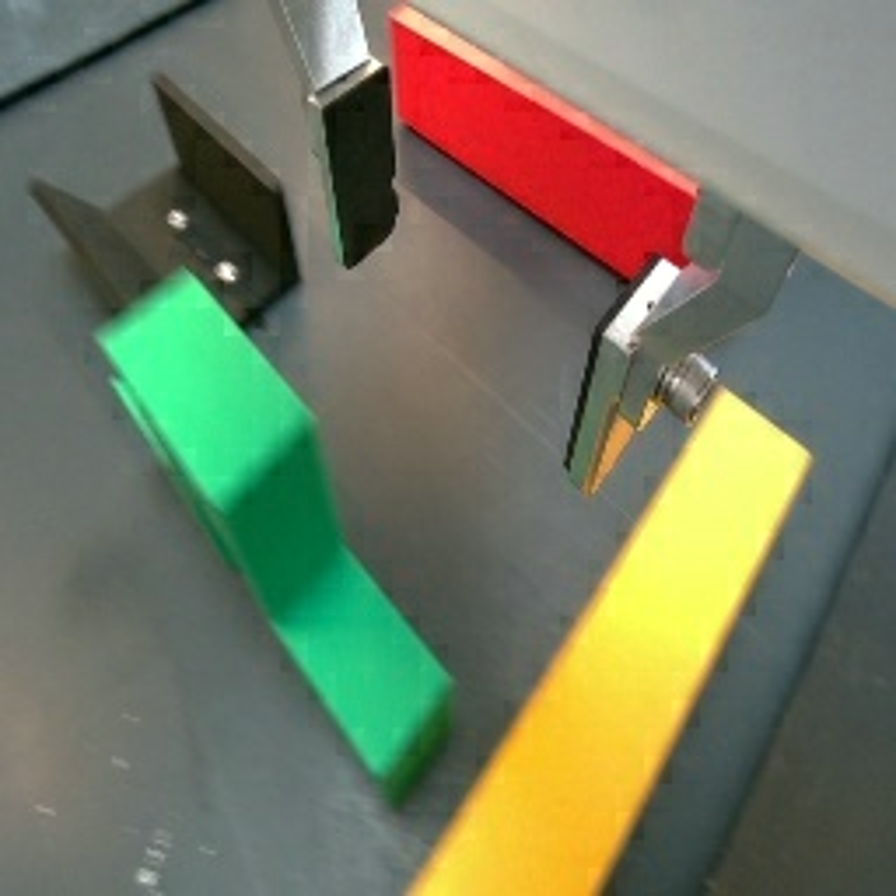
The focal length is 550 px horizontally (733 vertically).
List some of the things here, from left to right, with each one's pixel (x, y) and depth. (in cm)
black metal bracket: [218, 215]; 32.5 cm
green block: [229, 432]; 14.0 cm
yellow block: [554, 810]; 15.8 cm
red block: [596, 187]; 28.7 cm

